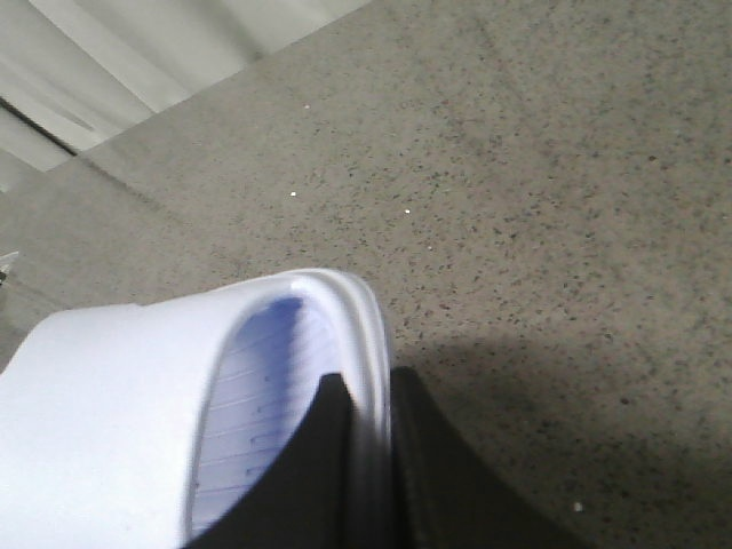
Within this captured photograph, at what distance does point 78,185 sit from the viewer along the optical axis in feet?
2.60

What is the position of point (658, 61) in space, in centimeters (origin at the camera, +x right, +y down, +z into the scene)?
(15.0, -10.5, 29.5)

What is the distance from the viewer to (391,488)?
7.4 cm

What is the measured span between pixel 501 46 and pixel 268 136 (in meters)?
0.23

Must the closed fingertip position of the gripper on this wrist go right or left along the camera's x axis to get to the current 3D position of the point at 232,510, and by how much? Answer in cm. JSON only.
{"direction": "left", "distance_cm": 1.8}

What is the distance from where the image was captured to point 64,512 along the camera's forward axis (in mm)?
137

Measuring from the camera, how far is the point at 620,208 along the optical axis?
0.26 meters

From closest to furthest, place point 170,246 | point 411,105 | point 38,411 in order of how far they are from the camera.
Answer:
point 38,411 < point 411,105 < point 170,246

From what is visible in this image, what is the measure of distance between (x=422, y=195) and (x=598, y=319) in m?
0.14

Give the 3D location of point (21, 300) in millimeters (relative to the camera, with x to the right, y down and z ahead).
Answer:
(-424, 46, 686)

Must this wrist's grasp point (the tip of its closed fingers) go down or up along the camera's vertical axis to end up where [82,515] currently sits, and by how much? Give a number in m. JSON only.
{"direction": "down", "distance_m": 0.028}

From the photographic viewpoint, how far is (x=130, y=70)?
68.6 centimetres

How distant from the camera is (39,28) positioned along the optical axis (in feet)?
2.16

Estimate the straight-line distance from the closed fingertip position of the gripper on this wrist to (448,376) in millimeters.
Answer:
156

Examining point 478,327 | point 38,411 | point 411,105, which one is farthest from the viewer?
point 411,105

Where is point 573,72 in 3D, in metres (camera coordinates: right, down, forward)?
(0.118, -0.110, 0.327)

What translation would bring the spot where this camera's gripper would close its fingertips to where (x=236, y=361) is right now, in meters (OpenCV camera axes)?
(-0.040, -0.002, 0.049)

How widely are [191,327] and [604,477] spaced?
6.18 inches

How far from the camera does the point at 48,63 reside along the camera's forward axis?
0.70 metres

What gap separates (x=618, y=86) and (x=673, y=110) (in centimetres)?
3.8

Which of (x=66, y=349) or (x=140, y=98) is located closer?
(x=66, y=349)

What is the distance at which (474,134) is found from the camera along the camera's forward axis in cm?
35.0

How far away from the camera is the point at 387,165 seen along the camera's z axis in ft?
1.27

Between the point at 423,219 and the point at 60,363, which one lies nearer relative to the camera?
the point at 60,363

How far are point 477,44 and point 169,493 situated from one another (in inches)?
14.29

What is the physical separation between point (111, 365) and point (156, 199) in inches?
18.93
